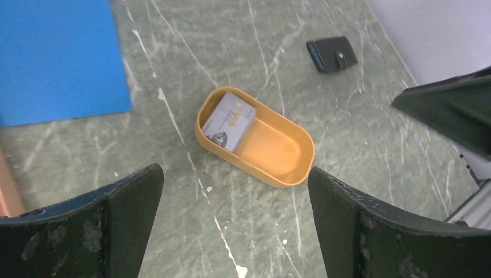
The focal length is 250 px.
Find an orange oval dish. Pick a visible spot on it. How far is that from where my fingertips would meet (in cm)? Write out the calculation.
Where the fingertips would meet: pixel (234, 170), depth ≈ 14.9 cm
Orange oval dish: pixel (273, 156), depth ≈ 41.9 cm
Ahead = object depth - fingertip depth = 41.9 - 14.9 = 27.0 cm
Right of the fingertips ≈ 5.4 cm
Down from the fingertips ≈ 0.8 cm
Distance = √(ahead² + right² + down²) = √(27.0² + 5.4² + 0.8²) = 27.5 cm
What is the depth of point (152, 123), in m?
0.37
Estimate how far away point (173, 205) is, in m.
0.35
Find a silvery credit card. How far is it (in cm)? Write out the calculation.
Position in the image: (229, 121)
Edges: (213, 111), (245, 132)
Apparent size = √((245 - 213)² + (132 - 111)²) = 38 px
Actual size ≈ 5.8 cm
Depth = focal length × actual size / apparent size = 250 × 5.8 / 38 = 38.2 cm
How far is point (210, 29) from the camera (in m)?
0.46
